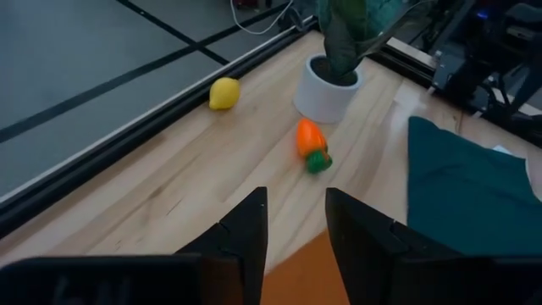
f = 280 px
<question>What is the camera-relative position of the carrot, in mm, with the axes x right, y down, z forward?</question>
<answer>(53, -16, 379)</answer>
